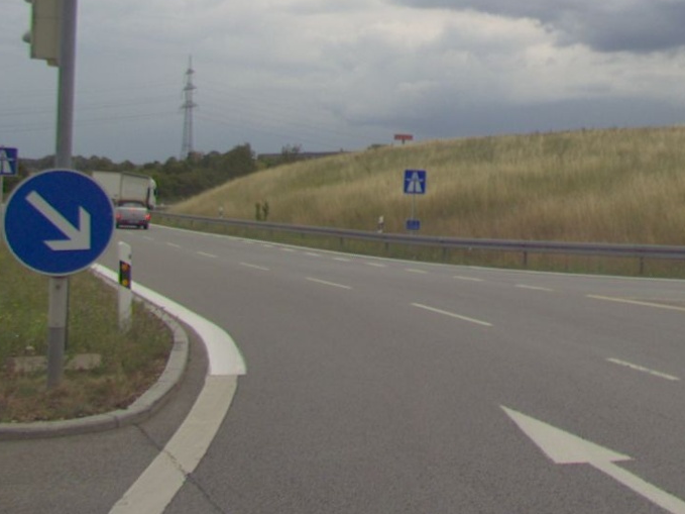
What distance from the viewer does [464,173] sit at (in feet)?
186

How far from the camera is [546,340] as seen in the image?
38.0 feet

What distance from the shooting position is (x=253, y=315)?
1416 centimetres

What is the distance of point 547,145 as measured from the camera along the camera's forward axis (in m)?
64.7

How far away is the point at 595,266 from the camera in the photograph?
27537 mm

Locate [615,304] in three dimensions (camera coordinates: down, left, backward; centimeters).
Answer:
(79, -456, -1645)

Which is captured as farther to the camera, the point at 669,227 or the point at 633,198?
the point at 633,198

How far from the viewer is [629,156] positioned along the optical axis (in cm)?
5148

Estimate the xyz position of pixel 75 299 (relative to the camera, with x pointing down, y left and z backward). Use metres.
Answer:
(0.55, 3.70, -15.19)

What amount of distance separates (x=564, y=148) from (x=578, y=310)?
48428mm

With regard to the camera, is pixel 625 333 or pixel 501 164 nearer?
pixel 625 333

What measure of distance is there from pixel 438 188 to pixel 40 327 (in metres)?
41.2

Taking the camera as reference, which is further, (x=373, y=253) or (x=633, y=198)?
(x=633, y=198)

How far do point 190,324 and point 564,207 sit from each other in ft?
91.3

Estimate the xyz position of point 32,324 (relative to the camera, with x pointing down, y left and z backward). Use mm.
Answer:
(701, 3365, -11999)

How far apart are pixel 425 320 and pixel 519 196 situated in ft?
102

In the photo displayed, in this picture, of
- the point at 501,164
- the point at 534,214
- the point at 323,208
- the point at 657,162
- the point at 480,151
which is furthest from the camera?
the point at 480,151

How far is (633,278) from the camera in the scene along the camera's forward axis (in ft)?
79.8

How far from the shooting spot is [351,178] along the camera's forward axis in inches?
2716

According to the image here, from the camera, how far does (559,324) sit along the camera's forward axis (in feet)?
43.9

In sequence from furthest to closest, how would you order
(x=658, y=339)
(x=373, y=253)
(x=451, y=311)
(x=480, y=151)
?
(x=480, y=151)
(x=373, y=253)
(x=451, y=311)
(x=658, y=339)

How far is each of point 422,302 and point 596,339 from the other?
5.04m

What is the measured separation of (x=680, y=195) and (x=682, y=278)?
1316 centimetres
